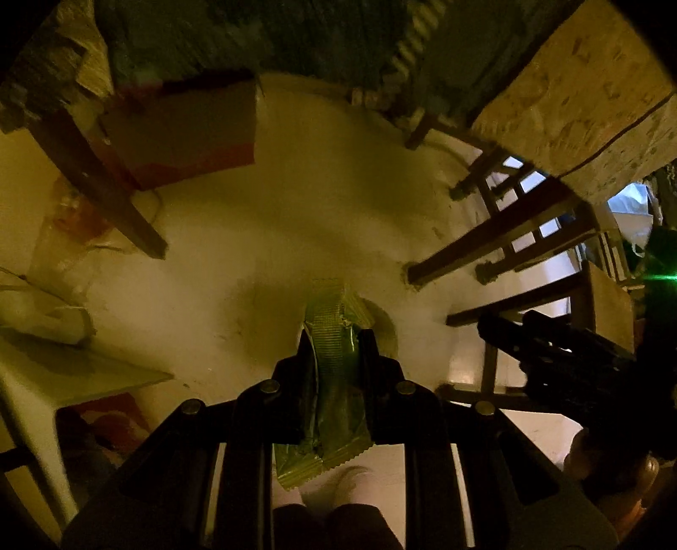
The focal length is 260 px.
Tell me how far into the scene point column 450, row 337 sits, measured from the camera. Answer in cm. Roughly 65.1 cm from the viewpoint.
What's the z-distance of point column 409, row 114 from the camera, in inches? Looks like 32.6 in.
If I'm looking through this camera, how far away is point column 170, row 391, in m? The camera is 0.440 m from point column 170, row 391.
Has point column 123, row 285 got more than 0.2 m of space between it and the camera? yes
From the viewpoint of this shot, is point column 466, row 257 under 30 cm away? no
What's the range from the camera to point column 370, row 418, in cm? Estimated at 7.2 cm.
